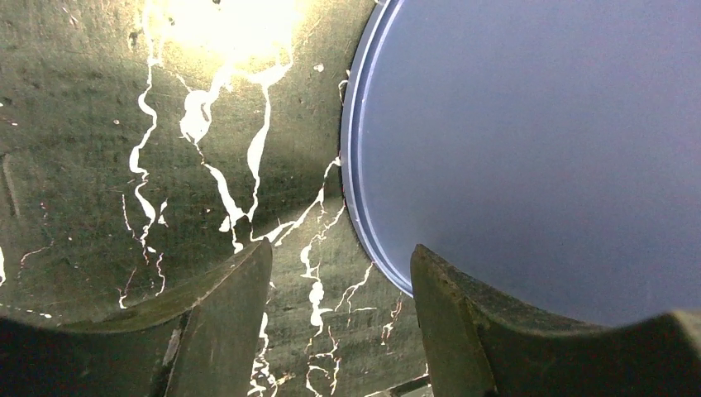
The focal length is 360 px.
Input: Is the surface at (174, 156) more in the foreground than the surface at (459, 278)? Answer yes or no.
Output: No.
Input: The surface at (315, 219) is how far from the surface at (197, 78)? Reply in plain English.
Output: About 0.084 meters.
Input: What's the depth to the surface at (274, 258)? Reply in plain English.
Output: It's 0.180 meters away.
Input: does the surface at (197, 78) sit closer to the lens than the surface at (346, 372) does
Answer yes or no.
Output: Yes.
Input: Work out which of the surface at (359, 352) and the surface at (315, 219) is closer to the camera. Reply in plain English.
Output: The surface at (315, 219) is closest.
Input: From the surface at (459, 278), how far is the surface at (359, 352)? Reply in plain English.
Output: Straight line: 0.149 meters.
